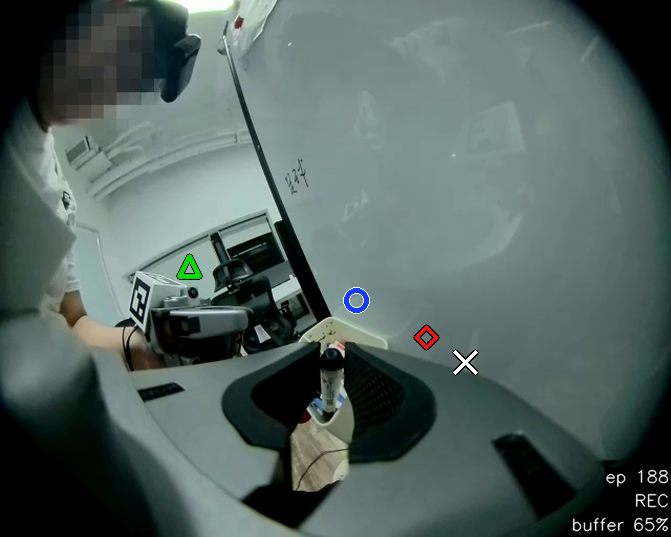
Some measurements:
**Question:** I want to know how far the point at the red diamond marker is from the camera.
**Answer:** 11.2 centimeters

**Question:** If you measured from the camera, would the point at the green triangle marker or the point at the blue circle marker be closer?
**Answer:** The point at the blue circle marker

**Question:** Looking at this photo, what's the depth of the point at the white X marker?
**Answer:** 8.8 centimeters

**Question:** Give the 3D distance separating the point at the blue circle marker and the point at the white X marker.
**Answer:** 11.6 centimeters

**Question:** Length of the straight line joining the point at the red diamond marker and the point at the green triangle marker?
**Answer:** 252.3 centimeters

